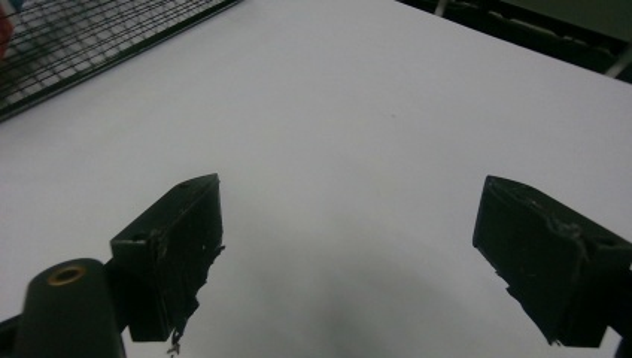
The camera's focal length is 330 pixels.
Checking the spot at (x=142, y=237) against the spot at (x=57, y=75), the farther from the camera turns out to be the spot at (x=57, y=75).
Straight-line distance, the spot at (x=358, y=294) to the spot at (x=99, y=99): 236mm.
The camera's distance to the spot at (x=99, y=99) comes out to 246mm.
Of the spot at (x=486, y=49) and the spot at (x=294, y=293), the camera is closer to the spot at (x=294, y=293).
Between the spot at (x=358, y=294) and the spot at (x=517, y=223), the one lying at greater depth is the spot at (x=358, y=294).
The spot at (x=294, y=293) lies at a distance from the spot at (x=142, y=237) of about 124mm.
